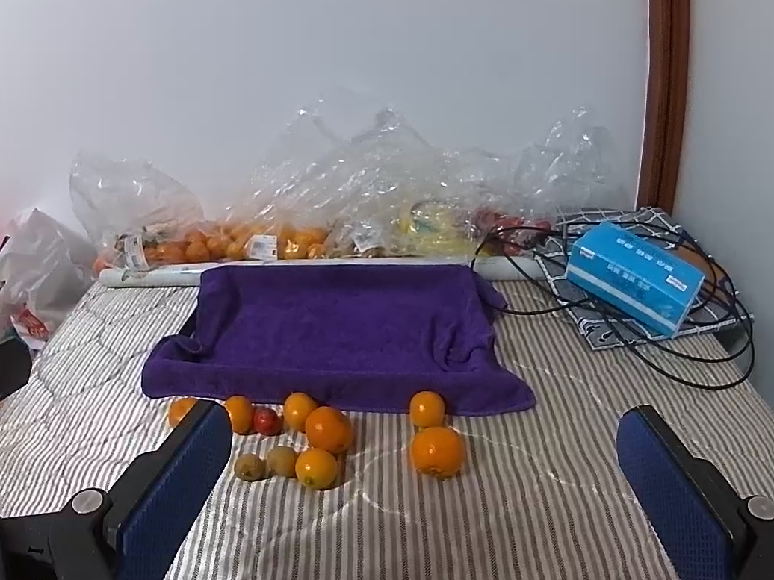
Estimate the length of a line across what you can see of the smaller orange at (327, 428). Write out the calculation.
Actual size ≈ 4.1 cm
Edges: (305, 421), (352, 437)
Apparent size = √((352 - 305)² + (437 - 421)²) = 50 px
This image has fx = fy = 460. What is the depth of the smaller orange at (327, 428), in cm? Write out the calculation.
Distance = focal length × actual size / apparent size = 460 × 4.1 / 50 = 37.7 cm
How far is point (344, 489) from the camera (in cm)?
33.8
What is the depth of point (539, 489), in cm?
33.4
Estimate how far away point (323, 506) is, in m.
0.32
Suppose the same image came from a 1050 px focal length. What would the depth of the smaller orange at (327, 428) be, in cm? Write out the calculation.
Distance = focal length × actual size / apparent size = 1050 × 4.1 / 50 = 86.1 cm
